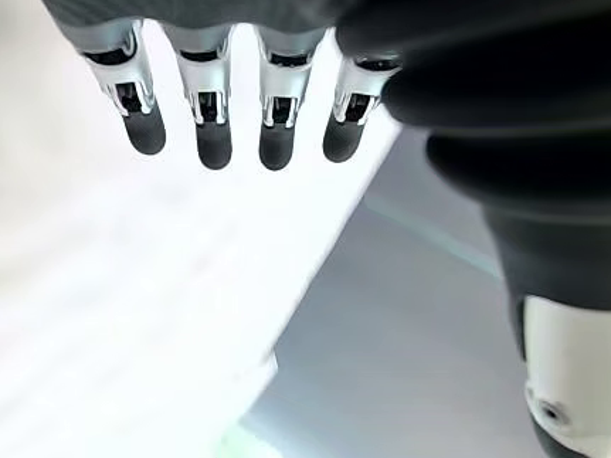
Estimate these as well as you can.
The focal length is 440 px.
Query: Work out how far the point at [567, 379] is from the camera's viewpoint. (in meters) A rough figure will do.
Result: 0.11 meters.
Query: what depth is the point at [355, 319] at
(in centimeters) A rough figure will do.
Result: 149 centimeters.
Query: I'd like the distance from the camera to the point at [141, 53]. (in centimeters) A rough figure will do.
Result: 11 centimeters.
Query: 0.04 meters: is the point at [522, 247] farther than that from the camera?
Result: Yes.
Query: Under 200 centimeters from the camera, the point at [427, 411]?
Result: Yes.
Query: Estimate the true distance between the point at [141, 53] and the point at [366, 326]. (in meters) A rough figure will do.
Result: 1.45 meters.
